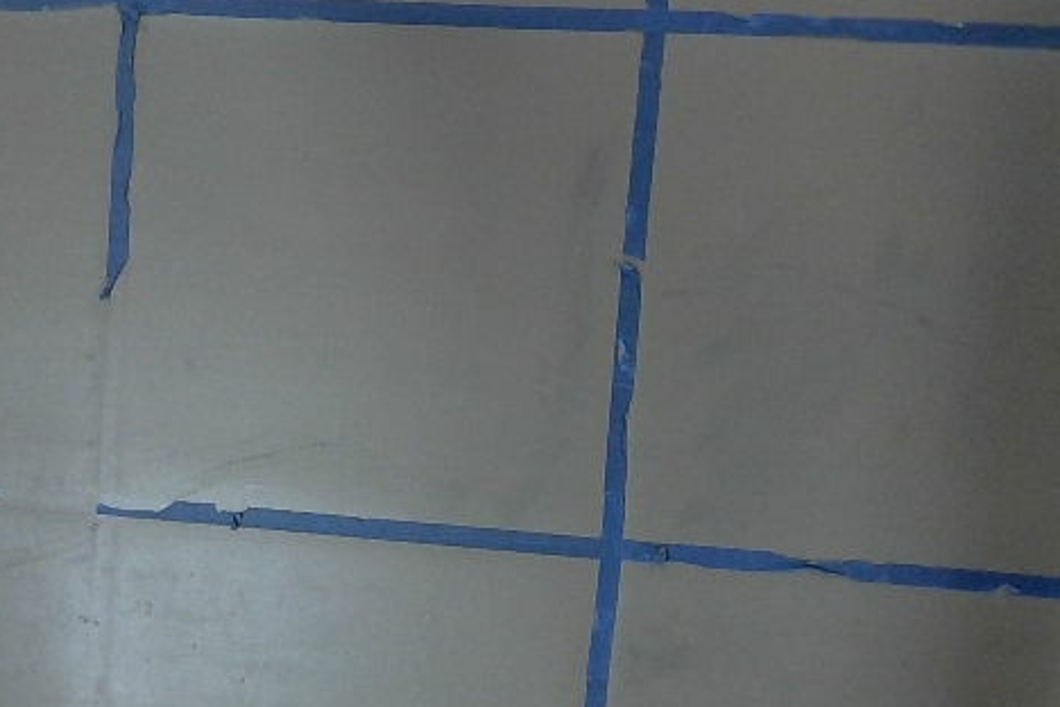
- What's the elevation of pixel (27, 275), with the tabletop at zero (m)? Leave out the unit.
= 0.000
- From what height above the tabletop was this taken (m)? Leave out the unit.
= 0.493
